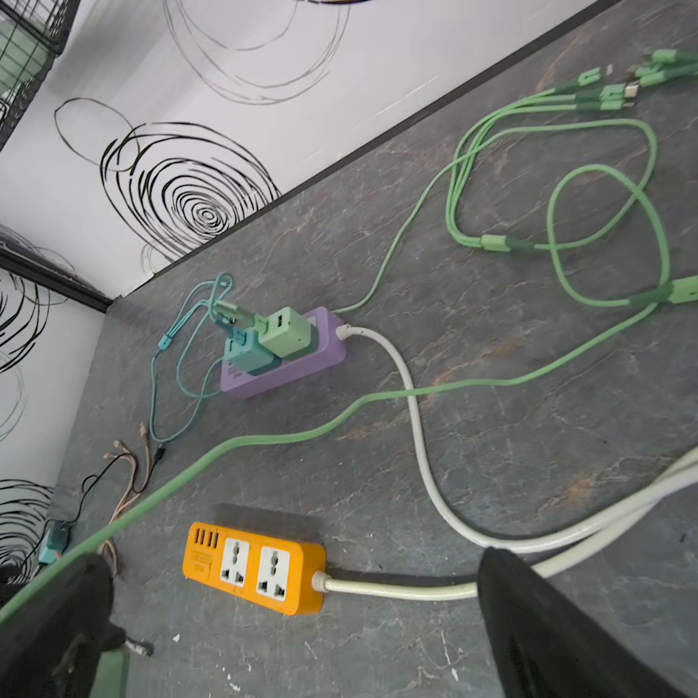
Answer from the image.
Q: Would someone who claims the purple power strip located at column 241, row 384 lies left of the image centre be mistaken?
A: No.
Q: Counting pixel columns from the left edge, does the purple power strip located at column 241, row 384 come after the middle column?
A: No.
